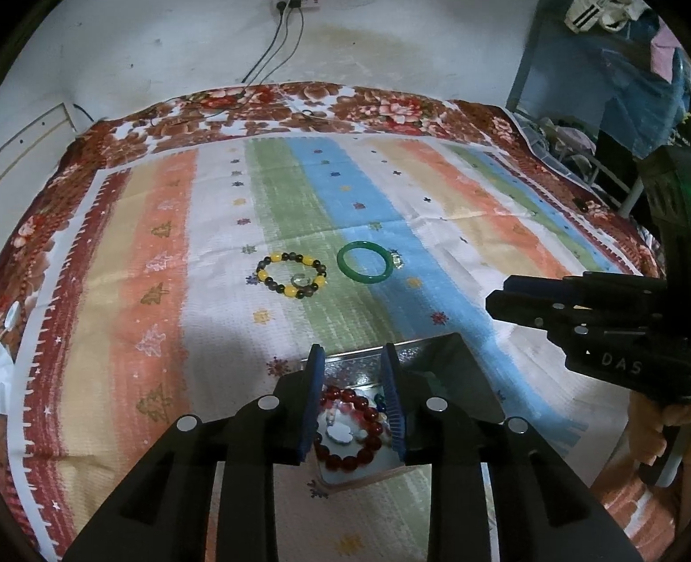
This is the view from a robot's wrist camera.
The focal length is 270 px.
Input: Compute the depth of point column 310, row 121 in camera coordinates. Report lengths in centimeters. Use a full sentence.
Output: In this image, the depth of point column 310, row 121 is roughly 74 cm.
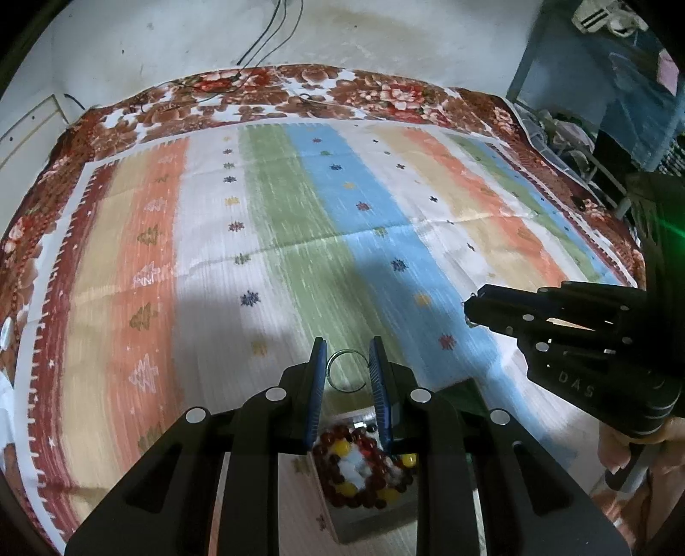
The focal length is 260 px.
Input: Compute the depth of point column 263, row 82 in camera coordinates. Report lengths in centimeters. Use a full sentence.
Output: In this image, the depth of point column 263, row 82 is roughly 67 cm.
